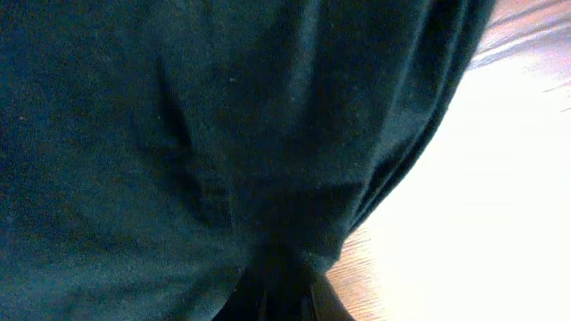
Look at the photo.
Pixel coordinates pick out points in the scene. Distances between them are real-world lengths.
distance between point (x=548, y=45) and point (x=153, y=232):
13.0 cm
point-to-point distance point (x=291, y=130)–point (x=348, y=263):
5.5 cm
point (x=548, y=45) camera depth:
7.8 cm
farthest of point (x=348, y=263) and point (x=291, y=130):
point (x=348, y=263)
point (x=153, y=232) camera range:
9.7 cm
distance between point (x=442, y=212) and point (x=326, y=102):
5.6 cm
